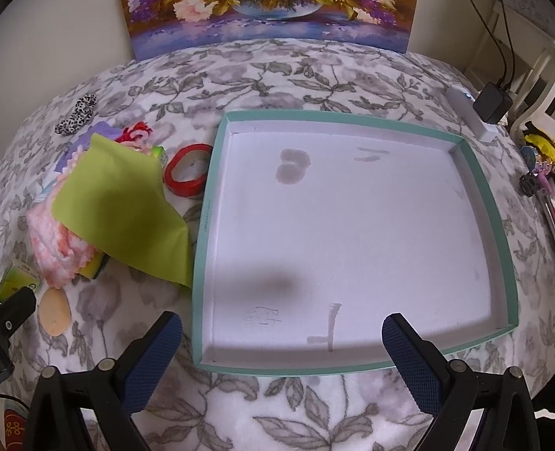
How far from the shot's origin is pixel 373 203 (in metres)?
0.213

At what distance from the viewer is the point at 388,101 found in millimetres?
289

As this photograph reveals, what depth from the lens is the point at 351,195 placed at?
0.709ft

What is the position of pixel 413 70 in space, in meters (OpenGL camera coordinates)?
(0.263, 0.310, -0.345)

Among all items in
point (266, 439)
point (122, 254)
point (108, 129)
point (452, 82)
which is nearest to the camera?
point (266, 439)

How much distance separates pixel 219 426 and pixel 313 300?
0.127 m

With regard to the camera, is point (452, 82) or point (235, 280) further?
point (452, 82)

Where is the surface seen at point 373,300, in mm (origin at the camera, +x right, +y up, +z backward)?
(77, -59, -176)

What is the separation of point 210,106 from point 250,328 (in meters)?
0.265

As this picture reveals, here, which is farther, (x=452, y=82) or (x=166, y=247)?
(x=452, y=82)

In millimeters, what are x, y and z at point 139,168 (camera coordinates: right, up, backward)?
(-101, 44, -153)

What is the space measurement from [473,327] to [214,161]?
0.292 meters

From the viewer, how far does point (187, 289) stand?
0.182 meters

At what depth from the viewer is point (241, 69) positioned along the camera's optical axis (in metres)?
0.302

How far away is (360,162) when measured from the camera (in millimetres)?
234

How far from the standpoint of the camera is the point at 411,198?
21.6cm

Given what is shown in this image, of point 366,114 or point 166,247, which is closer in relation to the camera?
point 166,247

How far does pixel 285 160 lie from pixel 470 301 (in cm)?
23.4

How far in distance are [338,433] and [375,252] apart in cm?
15.5

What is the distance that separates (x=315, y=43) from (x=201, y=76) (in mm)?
240

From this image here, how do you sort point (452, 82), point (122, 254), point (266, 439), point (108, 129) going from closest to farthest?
point (266, 439), point (122, 254), point (108, 129), point (452, 82)

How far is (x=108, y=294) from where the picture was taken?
0.178 meters

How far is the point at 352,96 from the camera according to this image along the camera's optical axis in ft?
0.945
